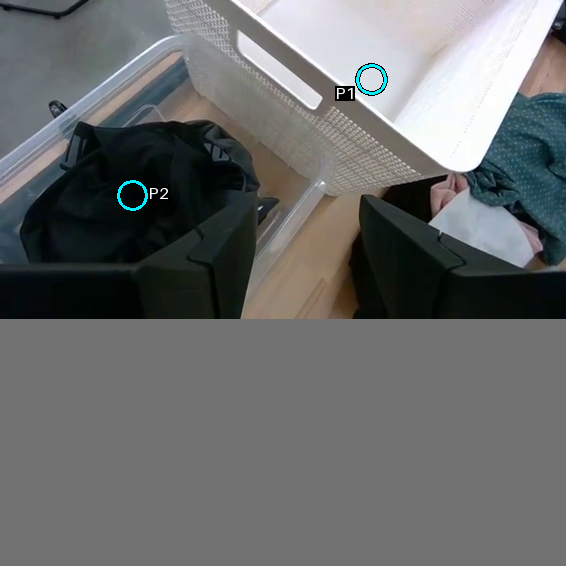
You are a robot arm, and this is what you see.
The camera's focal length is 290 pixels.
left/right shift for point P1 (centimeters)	right by 12.7
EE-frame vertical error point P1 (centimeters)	up by 2.2
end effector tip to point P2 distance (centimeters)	14.2
